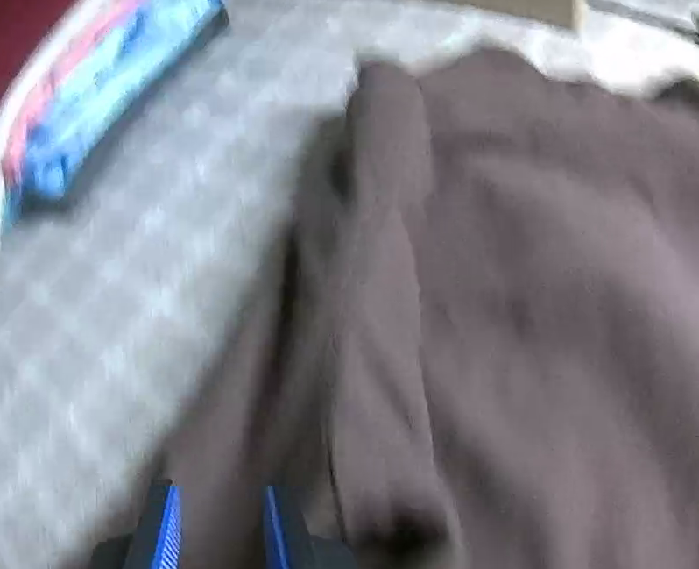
Now determine: the point at (638, 525) or the point at (65, 395), which is farther from the camera? Reply in plain English.
Looks like the point at (65, 395).
What's farther from the viewpoint: the point at (278, 72) or the point at (283, 148)? Reply in plain English.
The point at (278, 72) is deeper.
Pick the nearer of the point at (654, 504) and the point at (600, 33). Reply in plain English.
It looks like the point at (654, 504) is nearer.
What's the 3D distance the point at (283, 148) to the point at (569, 420), in mm? Reply in plain English.
Around 202 mm.
Please determine how far apart the point at (278, 72) and the point at (654, 504) are. Use mm. Reply in plain English.
My estimate is 317 mm.
